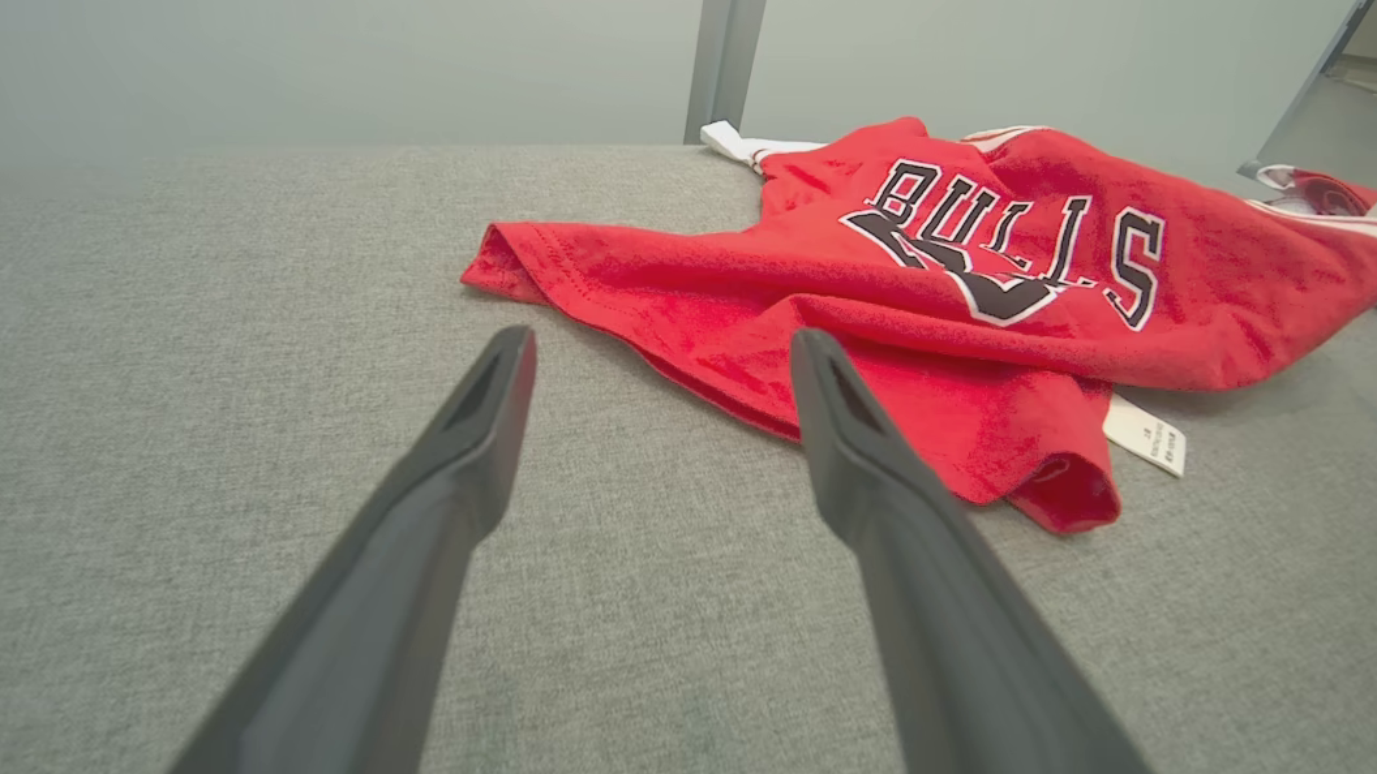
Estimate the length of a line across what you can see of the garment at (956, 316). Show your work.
True size ≈ 34.3 cm
Edge pixels: (480, 247), (1287, 364)
Size in the image = √((1287 − 480)² + (364 − 247)²) = 815 px
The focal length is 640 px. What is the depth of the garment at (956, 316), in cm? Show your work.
Depth = focal length × true size / size in the image = 640 × 34.3 / 815 = 26.9 cm
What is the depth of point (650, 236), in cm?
25.9
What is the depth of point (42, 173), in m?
0.33
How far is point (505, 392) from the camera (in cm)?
8.8
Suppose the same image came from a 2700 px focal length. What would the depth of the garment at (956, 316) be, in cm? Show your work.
Depth = focal length × true size / size in the image = 2700 × 34.3 / 815 = 113.6 cm
